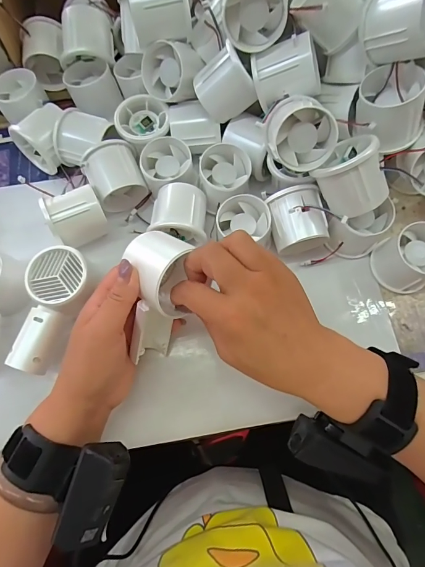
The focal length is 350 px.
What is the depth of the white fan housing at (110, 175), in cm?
36.7
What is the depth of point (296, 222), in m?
0.318
